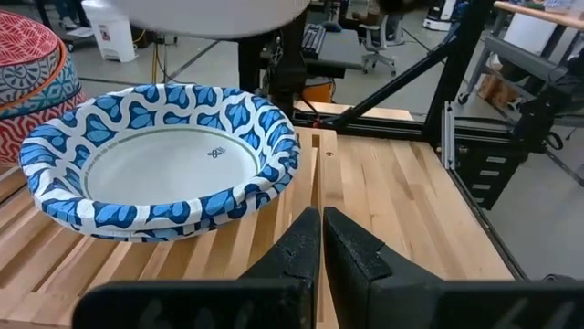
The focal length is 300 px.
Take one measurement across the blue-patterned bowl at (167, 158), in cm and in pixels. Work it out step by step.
True size ≈ 17.1 cm
Opposite edges: (20, 163), (297, 163)
Apparent size = 297 - 20 = 277 px
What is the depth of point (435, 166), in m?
0.64
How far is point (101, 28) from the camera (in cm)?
329.8
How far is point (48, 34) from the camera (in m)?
0.26
